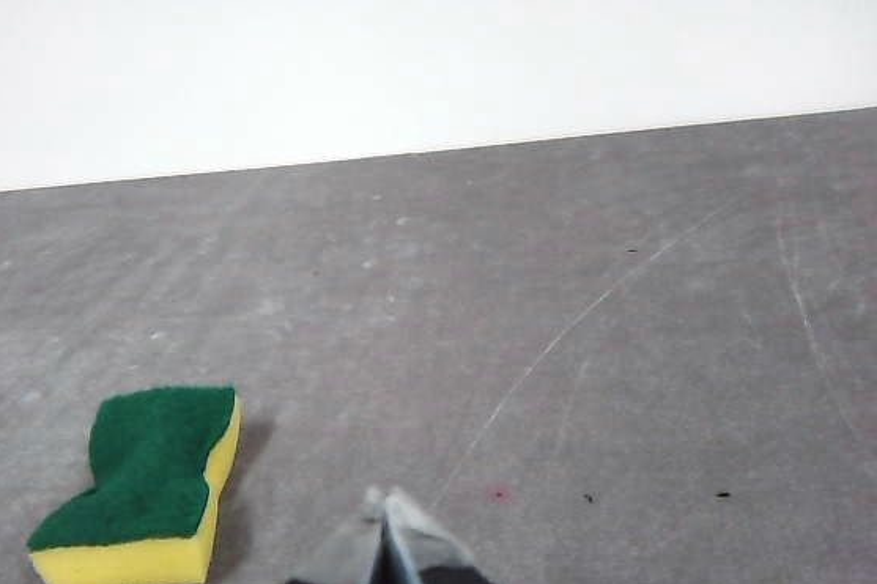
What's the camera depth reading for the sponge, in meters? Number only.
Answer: 0.271
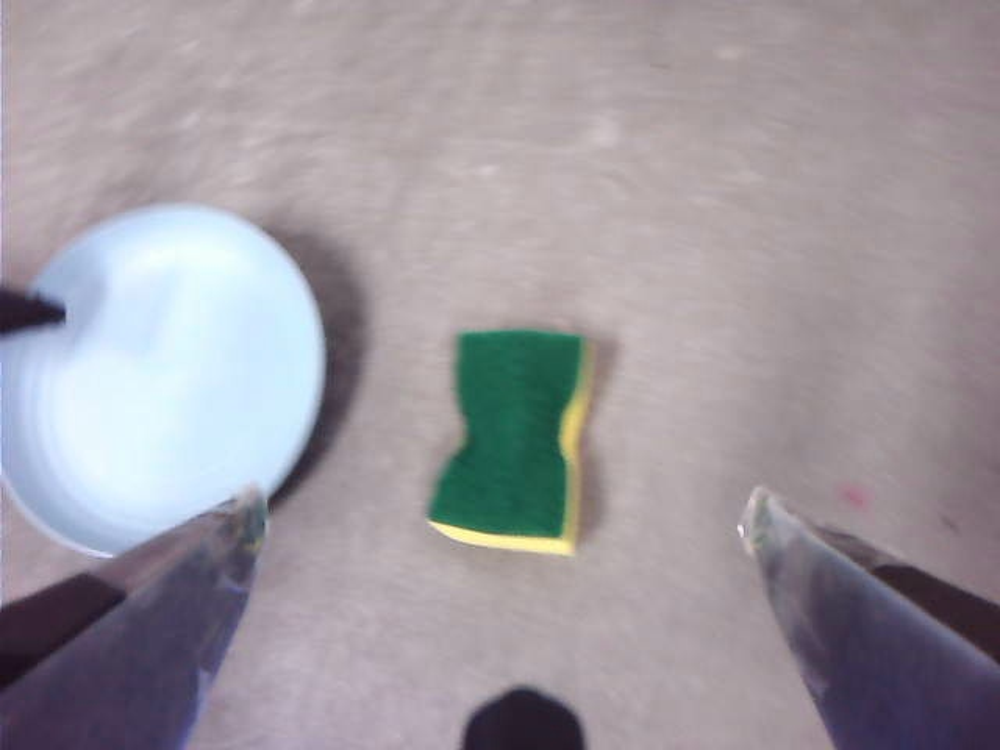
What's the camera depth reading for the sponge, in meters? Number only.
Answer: 0.320
